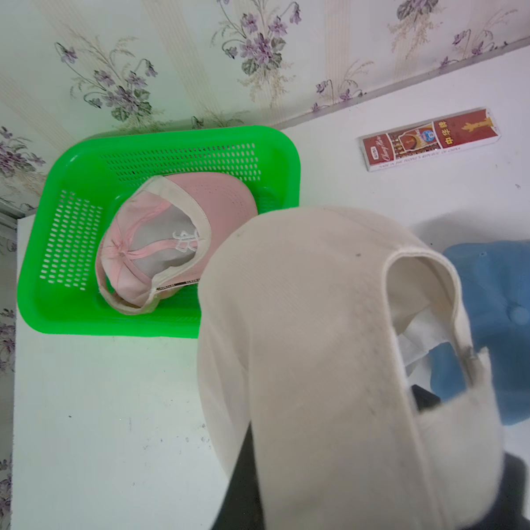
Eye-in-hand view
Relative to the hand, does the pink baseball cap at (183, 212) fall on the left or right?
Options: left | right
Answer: left
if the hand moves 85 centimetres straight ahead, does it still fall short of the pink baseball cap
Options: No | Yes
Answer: No
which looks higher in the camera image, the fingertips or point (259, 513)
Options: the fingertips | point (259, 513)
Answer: the fingertips
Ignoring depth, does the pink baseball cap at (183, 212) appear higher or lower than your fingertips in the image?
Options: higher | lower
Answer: higher
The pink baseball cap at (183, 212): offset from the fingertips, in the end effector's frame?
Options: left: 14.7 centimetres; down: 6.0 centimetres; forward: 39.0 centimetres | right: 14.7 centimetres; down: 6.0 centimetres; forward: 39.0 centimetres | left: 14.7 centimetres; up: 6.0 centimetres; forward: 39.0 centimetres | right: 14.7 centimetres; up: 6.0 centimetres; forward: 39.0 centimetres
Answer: left: 14.7 centimetres; down: 6.0 centimetres; forward: 39.0 centimetres
